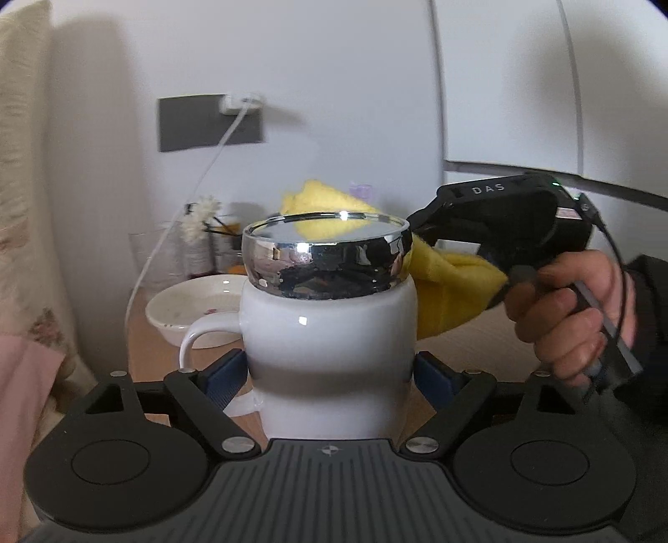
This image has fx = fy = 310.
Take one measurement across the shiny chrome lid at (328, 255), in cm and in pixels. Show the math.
Actual size: about 5.7 cm
Edges: (244, 261), (410, 250)
Apparent size = sqrt((410 - 244)^2 + (261 - 250)^2) = 166 px
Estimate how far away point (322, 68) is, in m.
0.485
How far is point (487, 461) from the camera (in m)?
0.050
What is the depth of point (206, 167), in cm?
43.8
